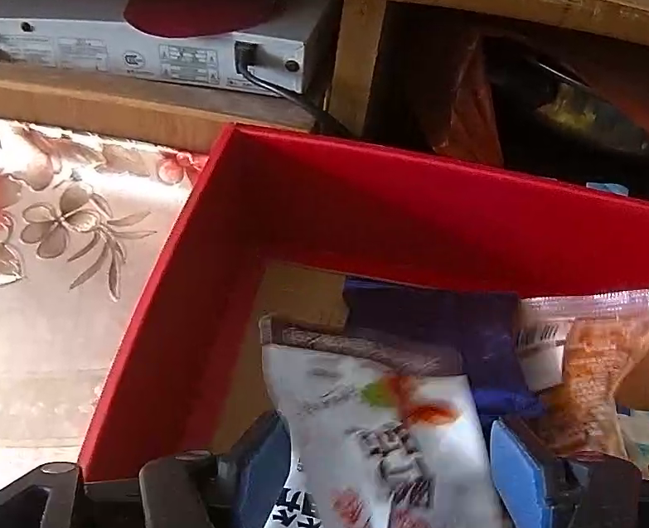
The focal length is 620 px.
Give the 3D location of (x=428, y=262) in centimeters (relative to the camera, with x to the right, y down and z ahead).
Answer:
(4.6, -0.1, 27.5)

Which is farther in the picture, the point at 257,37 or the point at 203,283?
the point at 257,37

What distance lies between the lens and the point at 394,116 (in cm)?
35.3

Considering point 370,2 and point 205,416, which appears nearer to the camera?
point 205,416

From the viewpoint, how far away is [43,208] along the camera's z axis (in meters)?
0.305

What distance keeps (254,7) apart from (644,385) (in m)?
0.267

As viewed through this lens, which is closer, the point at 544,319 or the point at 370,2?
the point at 544,319

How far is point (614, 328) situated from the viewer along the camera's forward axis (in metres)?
0.227

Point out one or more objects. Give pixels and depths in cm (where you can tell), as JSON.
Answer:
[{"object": "red box", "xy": [480, 216], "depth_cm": 25.2}, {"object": "clear orange snack bag", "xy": [596, 365]}, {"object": "purple packet", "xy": [447, 328], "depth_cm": 23.2}, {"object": "white snack pouch", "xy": [389, 457]}]

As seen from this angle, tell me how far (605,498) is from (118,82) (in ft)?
0.944

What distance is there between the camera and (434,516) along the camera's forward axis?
0.139 metres

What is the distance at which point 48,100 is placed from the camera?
296 mm

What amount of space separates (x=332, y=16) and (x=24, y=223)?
19.6 centimetres

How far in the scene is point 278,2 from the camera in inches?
12.54

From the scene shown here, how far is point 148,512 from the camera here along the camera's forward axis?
0.083 metres

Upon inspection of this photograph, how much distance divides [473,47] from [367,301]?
16.6 centimetres

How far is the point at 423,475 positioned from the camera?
14.5 centimetres

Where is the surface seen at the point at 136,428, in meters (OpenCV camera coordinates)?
(-0.060, 0.051, 0.184)
